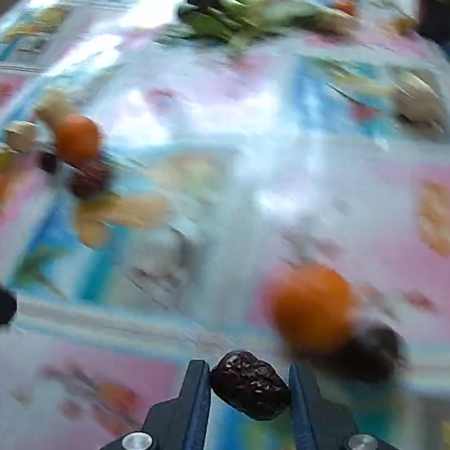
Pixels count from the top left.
Is the tangerine seen at (311, 303)'s pixel column index in the image lower than the dark round fruit seen at (242, 381)'s? -> no
If paint floods the photo upward from the bottom, does the dark round fruit seen at (242, 381) stay clear of it longer than the tangerine seen at (311, 303)? -> no
If the gripper ignored the item closer to the image's bottom edge, which of the tangerine seen at (311, 303) or the dark round fruit seen at (242, 381) would it pick? -> the tangerine
Suppose the tangerine seen at (311, 303) moved straight down the image without any sideways drift. Would it end up in the right half of the frame? -> yes
